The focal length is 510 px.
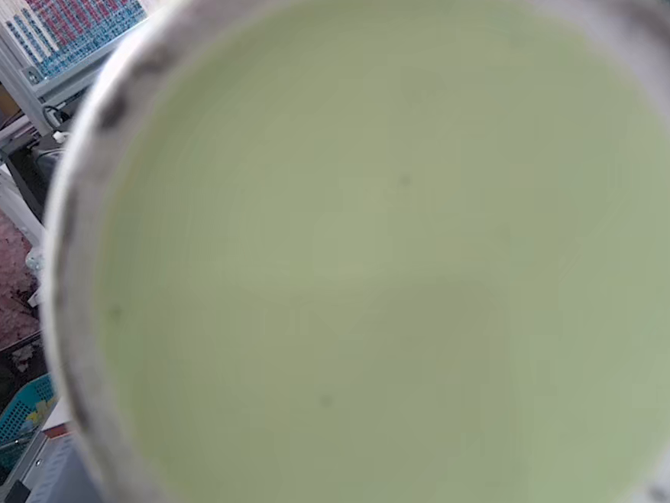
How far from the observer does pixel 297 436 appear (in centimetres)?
9.9

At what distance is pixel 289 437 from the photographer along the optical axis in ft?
0.327

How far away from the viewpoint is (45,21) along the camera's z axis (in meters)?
0.622

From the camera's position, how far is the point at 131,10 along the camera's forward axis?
0.612 metres

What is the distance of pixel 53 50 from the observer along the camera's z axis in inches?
25.22
